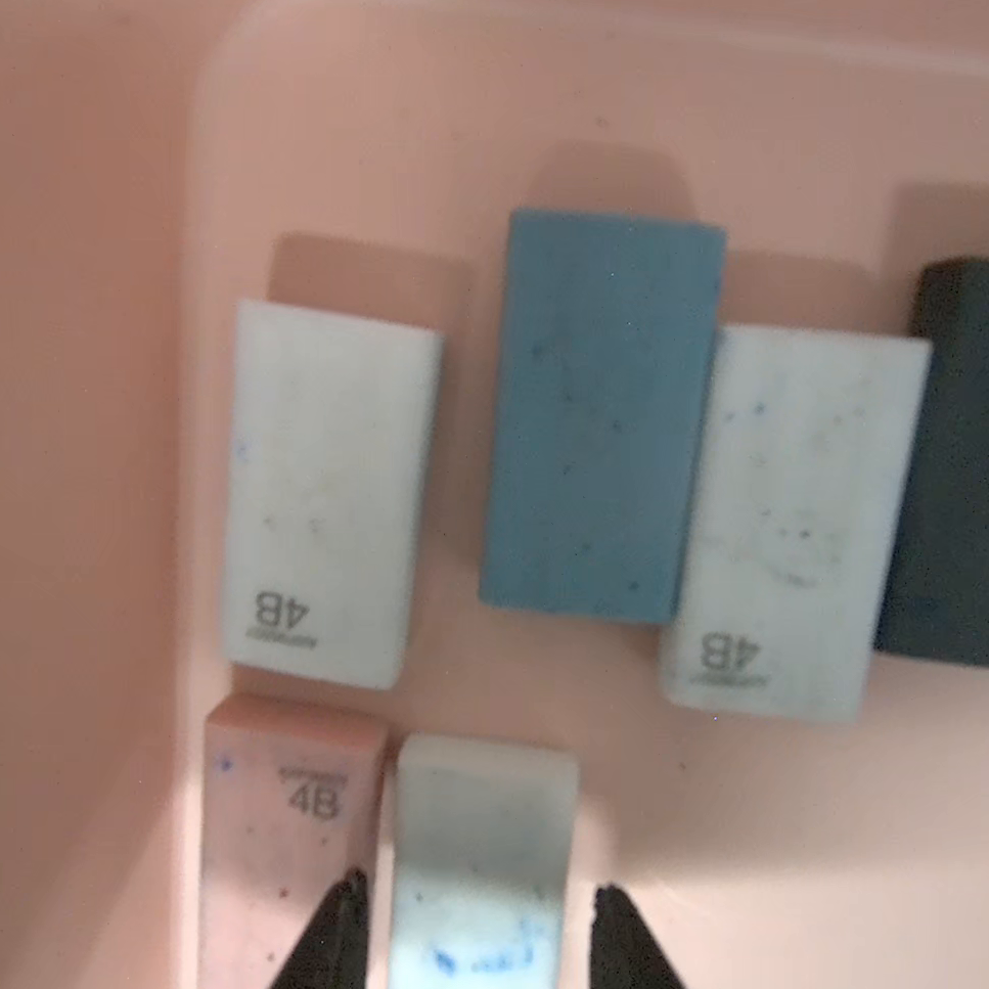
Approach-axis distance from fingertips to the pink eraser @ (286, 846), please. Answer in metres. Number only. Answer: 0.006
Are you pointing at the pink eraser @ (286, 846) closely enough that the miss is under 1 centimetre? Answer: no
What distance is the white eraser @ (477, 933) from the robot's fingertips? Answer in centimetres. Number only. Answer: 0.5
